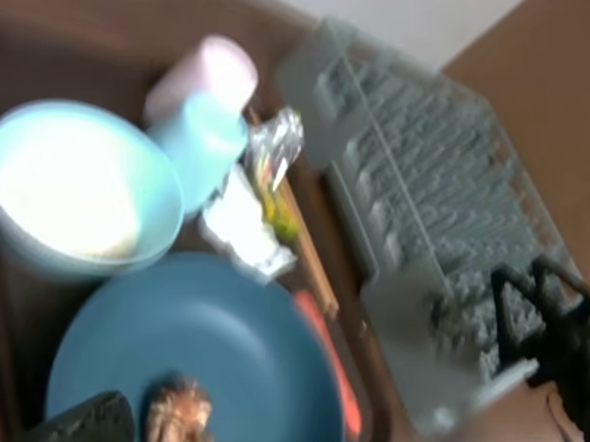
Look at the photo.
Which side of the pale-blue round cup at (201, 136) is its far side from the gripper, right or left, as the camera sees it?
left
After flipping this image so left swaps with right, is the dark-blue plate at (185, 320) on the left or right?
right
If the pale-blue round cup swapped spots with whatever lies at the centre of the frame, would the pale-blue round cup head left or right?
right
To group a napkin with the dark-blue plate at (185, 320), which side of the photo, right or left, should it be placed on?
left
